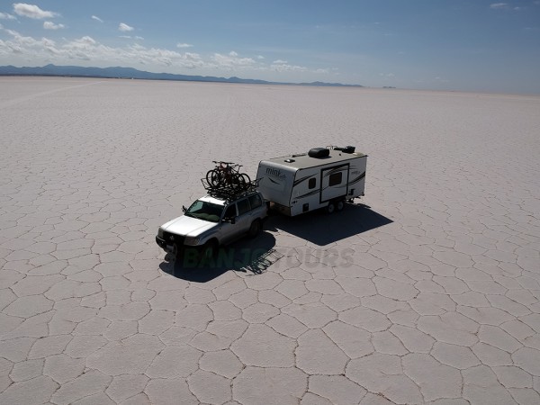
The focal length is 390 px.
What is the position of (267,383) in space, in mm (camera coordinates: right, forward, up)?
(-40, 6945, -3215)

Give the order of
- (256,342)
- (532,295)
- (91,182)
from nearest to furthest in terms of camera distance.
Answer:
(256,342) < (532,295) < (91,182)

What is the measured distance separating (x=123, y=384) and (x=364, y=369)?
4.35 m

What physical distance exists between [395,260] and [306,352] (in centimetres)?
499

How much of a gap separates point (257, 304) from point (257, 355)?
169 cm

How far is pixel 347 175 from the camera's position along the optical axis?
14914mm

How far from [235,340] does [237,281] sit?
2.34 meters

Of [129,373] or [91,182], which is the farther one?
[91,182]

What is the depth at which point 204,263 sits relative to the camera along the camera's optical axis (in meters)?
11.2

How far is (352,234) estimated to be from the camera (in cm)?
1338

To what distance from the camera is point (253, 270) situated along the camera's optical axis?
35.3 feet

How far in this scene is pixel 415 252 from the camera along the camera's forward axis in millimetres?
12094

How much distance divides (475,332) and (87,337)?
8.13m

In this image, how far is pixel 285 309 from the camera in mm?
9062

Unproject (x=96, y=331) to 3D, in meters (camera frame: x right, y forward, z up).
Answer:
(-3.61, 8.16, -2.69)

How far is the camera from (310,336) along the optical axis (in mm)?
8180

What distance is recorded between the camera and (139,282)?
32.9ft

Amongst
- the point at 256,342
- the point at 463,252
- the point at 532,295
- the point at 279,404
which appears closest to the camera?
the point at 279,404

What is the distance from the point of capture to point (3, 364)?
724 centimetres

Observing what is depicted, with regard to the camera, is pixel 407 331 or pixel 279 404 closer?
pixel 279 404

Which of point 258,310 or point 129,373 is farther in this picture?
point 258,310

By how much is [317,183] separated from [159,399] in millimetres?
9052

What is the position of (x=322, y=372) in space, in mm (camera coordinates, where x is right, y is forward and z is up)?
(974, 7246, -3138)
